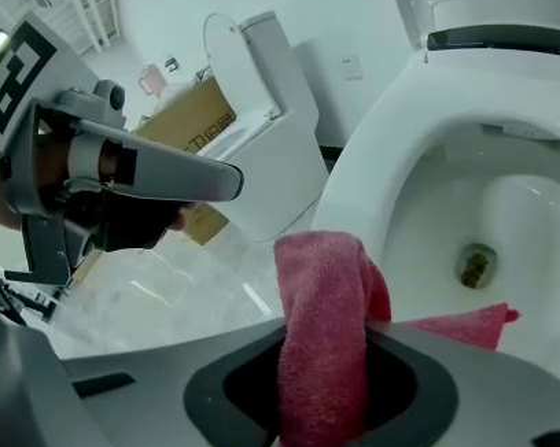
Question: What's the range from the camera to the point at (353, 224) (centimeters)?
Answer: Depth: 16.4 cm.

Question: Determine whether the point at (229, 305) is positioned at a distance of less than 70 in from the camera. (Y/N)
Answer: Y.

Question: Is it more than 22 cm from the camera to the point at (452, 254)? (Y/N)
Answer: Y.

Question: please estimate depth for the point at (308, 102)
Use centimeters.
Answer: The camera is 68.9 cm from the point at (308, 102).

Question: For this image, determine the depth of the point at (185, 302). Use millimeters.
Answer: Maybe 1016 mm.

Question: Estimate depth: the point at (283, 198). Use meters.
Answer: 0.827 m from the camera.

